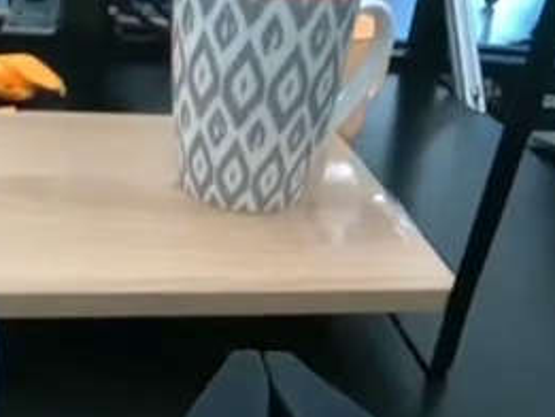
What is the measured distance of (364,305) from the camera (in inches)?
11.77

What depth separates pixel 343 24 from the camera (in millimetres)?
305

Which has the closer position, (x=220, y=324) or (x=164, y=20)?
(x=220, y=324)

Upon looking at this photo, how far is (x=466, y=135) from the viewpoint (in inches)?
24.95

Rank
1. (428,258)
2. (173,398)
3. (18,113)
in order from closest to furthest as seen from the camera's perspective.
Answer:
(173,398), (428,258), (18,113)

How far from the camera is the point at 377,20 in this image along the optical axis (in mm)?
352

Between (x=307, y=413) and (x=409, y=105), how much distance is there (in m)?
0.629

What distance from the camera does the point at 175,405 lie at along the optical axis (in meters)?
0.284

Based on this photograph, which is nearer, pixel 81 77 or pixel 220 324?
pixel 220 324

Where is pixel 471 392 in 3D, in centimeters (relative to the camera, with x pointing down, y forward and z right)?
(8.5, 32.1, 8.8)

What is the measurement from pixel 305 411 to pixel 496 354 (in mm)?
292

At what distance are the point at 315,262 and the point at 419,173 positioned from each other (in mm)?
254

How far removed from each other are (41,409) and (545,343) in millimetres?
252

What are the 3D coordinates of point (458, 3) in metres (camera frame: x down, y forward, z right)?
(-0.210, 0.754, 0.183)

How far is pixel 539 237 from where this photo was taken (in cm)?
47.0

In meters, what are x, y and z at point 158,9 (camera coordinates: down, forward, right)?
(-0.214, 0.756, -0.131)

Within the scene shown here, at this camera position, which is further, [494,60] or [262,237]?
[494,60]

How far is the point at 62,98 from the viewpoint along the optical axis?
1.878ft

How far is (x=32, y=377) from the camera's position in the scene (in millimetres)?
285

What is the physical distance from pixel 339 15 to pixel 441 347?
0.154 m

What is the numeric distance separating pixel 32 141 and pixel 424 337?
0.238 metres

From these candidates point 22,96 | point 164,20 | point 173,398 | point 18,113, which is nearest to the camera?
point 173,398

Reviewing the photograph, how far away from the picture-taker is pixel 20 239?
0.288 metres
